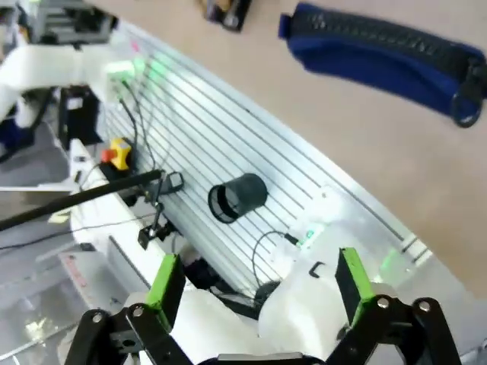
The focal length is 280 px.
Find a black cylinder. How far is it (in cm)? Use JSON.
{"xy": [233, 198], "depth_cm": 52.9}
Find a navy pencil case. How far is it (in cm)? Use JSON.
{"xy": [438, 72], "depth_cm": 16.5}
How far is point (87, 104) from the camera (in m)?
1.837
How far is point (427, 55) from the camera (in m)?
0.165
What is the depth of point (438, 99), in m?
0.235
